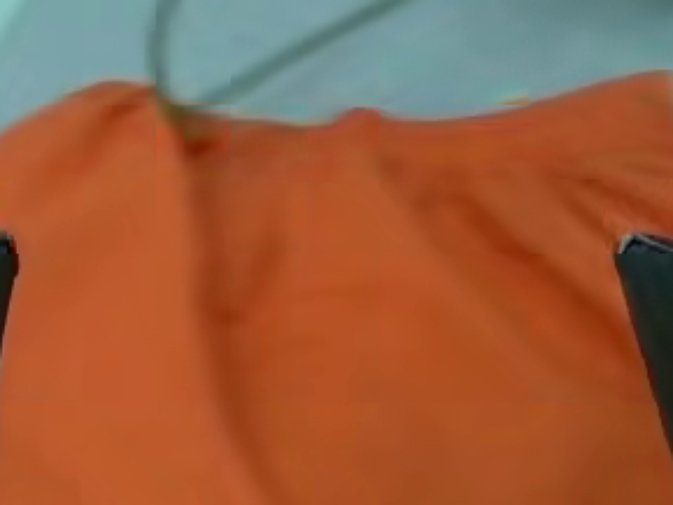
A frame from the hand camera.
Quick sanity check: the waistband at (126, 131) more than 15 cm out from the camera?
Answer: Yes
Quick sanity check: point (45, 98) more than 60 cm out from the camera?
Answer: No
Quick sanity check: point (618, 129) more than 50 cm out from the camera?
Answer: No
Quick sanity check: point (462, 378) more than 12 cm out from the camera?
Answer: Yes
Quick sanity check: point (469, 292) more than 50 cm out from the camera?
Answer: No
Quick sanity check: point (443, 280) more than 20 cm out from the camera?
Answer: Yes
